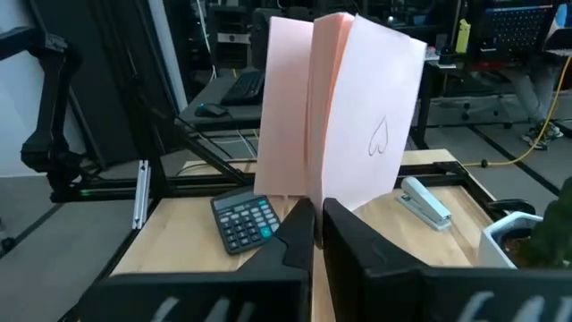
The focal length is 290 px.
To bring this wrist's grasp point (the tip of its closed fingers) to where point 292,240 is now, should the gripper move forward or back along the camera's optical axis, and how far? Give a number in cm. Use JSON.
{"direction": "back", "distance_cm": 3.7}

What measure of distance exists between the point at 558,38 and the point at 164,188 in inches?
103.35

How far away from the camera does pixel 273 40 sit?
4.71 inches

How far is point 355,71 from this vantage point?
10.0 centimetres

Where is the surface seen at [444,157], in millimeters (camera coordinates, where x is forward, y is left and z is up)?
(775, -411, 8)

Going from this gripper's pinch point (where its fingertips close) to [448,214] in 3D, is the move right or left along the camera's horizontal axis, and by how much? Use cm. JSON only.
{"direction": "right", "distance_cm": 28.9}

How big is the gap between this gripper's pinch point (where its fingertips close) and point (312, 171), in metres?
0.01

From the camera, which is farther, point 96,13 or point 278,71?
point 96,13

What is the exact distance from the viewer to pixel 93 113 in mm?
2579

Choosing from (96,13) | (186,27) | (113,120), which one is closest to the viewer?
(96,13)

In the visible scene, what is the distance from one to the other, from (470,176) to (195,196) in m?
0.66

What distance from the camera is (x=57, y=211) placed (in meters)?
2.16

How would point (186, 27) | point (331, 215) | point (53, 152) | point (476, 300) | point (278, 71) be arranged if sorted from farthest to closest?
point (186, 27)
point (53, 152)
point (278, 71)
point (331, 215)
point (476, 300)

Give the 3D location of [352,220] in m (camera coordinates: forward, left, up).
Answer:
(0.084, -0.018, -0.017)

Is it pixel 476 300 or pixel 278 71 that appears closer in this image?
pixel 476 300

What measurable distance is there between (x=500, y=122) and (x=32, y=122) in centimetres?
442.1

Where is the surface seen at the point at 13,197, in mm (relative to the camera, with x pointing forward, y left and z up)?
(2375, 2306, -302)

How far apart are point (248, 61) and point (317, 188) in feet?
0.70

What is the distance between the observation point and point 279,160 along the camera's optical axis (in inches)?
4.97

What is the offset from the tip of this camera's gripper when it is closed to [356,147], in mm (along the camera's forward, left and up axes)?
(1, -14, 24)

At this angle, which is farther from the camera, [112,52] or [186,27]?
[186,27]

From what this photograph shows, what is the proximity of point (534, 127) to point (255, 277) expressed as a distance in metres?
3.57

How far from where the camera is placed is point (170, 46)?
10.649ft

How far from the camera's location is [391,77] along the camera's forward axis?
10.9 cm

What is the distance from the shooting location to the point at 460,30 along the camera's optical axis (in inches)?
92.87

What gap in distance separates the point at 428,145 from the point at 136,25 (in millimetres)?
2975

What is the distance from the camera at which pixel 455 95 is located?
339.5 cm
